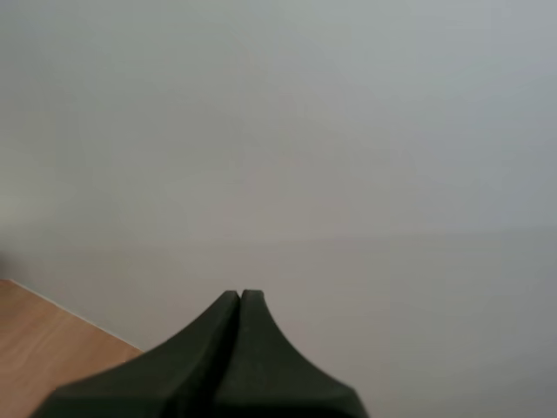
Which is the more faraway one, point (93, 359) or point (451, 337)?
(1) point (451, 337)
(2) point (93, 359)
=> 2
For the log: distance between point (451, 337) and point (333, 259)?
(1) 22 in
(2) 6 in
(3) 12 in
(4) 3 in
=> 2
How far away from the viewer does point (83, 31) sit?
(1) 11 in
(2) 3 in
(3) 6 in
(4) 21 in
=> 1
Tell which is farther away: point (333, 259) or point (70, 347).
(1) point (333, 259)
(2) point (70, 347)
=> 2
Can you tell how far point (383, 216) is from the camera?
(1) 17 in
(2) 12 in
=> 2
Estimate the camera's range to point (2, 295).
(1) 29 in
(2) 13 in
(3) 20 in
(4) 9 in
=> 3
